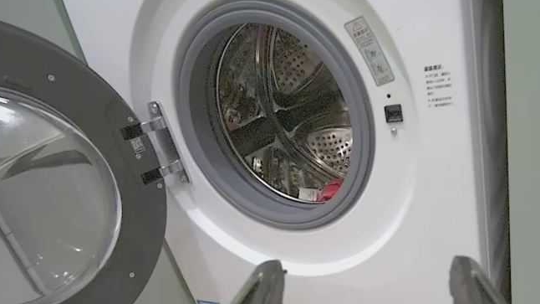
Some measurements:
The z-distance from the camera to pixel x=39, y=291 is 0.612 m.
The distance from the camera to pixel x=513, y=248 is 0.477 m.
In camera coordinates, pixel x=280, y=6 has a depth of 0.560 m.
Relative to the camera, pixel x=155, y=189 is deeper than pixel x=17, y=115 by 0.152 m.
